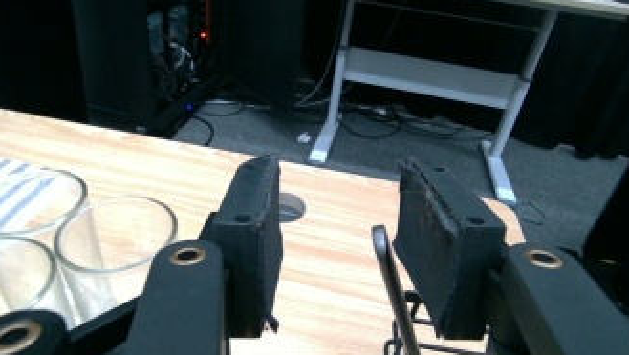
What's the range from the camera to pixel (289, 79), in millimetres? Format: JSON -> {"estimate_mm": 1652}
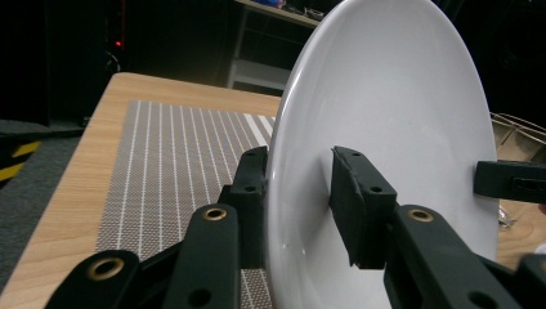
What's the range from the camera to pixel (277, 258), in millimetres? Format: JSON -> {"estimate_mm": 75}
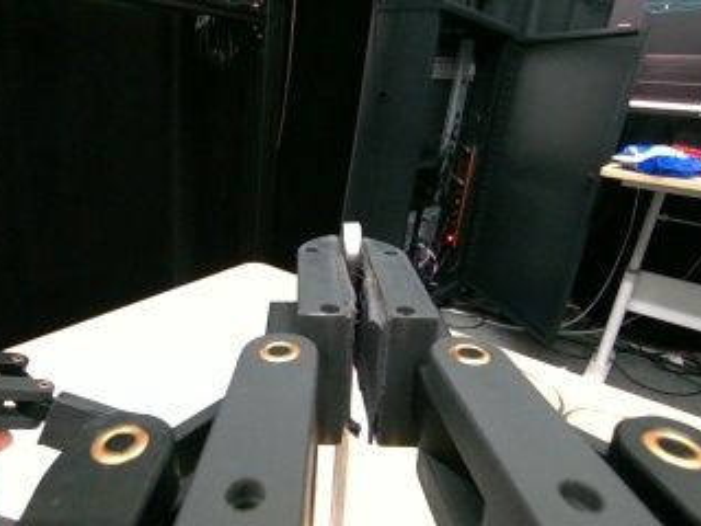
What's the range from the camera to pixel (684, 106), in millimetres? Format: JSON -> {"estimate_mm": 1500}
